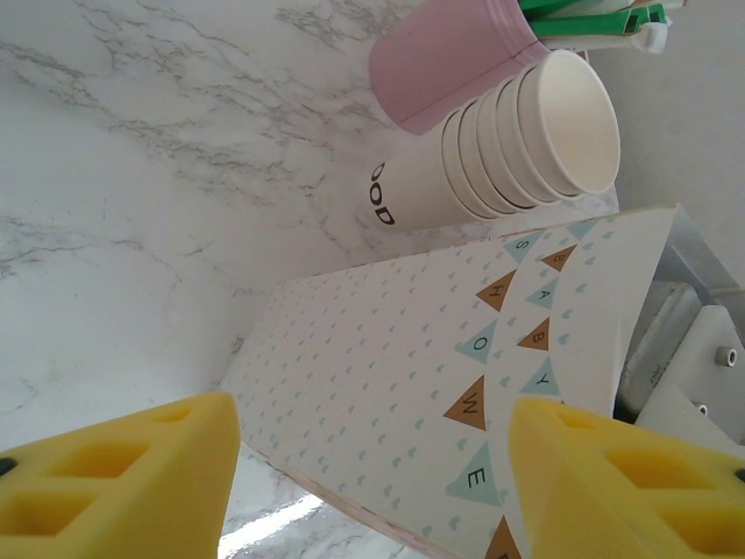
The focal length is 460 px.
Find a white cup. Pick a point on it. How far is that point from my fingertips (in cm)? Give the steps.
Where the fingertips would meet: at (375, 420), depth ≈ 9.5 cm
White cup: at (565, 107), depth ≈ 26.1 cm
Ahead = object depth − fingertip depth = 26.1 − 9.5 = 16.6 cm
Right of the fingertips ≈ 11.2 cm
Down from the fingertips ≈ -12.9 cm
Total distance = √(ahead² + right² + down²) = √(16.6² + 11.2² + (-12.9)²) = 23.8 cm
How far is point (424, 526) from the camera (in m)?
0.117
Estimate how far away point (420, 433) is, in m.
0.138
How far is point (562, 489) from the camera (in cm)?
7.0
